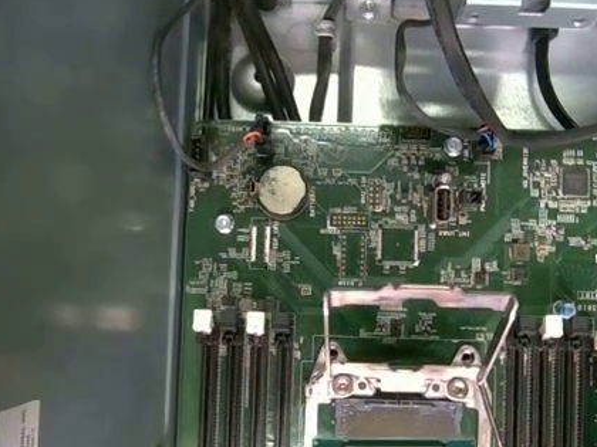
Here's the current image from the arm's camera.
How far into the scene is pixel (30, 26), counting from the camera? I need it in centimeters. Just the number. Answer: 12.7
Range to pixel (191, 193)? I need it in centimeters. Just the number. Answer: 24.2
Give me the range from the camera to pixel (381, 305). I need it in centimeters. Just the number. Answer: 22.9
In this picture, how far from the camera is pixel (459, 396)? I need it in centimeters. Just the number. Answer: 21.6
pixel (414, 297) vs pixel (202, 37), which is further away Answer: pixel (202, 37)
